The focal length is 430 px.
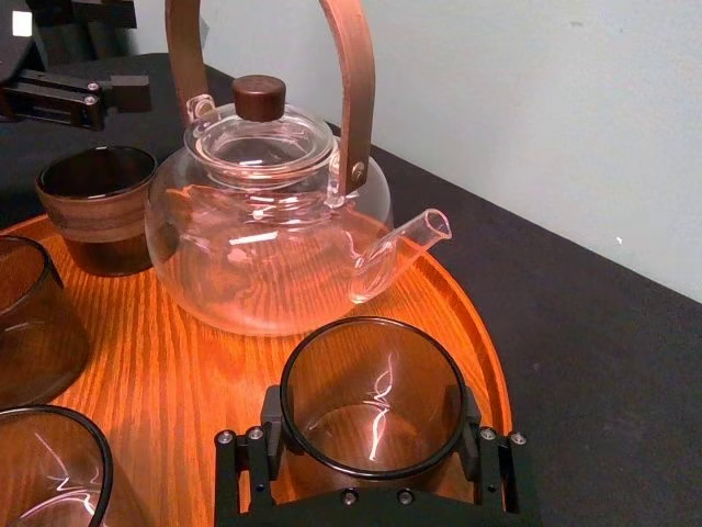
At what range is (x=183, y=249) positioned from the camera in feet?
0.748

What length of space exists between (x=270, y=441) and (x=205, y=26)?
0.687 meters

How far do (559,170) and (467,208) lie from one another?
0.252 ft

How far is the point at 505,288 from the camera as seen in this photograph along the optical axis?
0.964 ft

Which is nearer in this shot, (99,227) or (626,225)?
(99,227)

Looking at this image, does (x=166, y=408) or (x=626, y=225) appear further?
(x=626, y=225)

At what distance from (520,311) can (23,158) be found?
46.1 centimetres

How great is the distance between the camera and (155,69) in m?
0.633

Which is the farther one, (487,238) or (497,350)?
(487,238)

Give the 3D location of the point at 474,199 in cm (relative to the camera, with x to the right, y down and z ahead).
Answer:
(10.8, -6.3, 38.6)

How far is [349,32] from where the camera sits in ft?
0.555

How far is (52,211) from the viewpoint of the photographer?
0.251 m

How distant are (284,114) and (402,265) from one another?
0.344 ft

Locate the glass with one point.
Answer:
[372,379]

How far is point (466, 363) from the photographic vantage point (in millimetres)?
239

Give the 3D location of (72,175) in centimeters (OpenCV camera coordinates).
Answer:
(-18.4, -6.2, 28.1)

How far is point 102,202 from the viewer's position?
0.248 meters

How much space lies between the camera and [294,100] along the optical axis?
555mm
